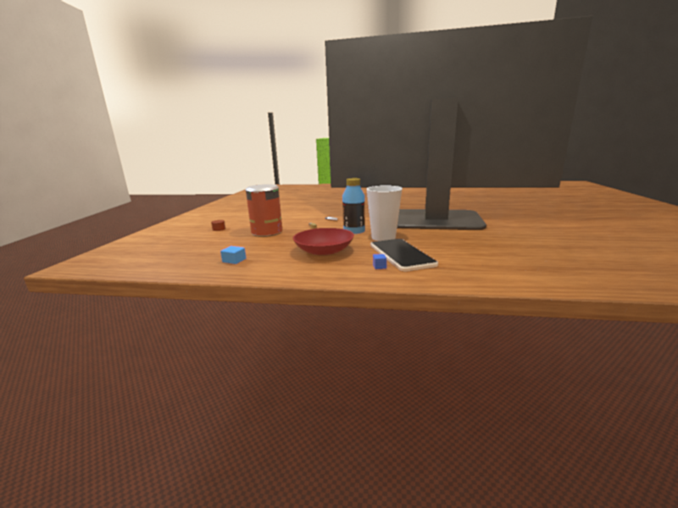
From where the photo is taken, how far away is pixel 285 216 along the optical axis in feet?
3.10

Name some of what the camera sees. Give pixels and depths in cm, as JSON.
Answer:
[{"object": "can", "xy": [264, 210], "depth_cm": 73.6}, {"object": "block", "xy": [233, 255], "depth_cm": 60.0}, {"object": "cup", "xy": [384, 211], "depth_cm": 67.4}, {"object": "phone", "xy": [403, 255], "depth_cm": 59.8}]

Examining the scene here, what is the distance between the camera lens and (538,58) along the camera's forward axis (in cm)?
68.5

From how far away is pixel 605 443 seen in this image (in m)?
1.01

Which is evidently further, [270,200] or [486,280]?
[270,200]

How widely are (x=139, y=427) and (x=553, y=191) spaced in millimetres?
1628

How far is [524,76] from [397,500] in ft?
3.50

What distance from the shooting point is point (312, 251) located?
0.61m

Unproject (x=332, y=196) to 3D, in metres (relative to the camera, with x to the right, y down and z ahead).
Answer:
(-0.023, -0.206, 1.200)

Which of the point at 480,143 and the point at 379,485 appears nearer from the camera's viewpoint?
the point at 480,143

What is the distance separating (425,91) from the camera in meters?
0.75

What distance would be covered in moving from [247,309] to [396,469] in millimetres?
1171

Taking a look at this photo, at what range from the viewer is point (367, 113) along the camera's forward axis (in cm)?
78.7

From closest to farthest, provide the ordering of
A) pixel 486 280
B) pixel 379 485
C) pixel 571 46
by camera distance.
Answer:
1. pixel 486 280
2. pixel 571 46
3. pixel 379 485

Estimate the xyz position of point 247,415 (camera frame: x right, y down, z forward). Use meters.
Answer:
(-0.320, 0.562, 1.158)

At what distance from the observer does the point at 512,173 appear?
2.523 feet

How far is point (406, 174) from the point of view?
2.681 feet

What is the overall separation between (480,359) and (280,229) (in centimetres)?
107.8
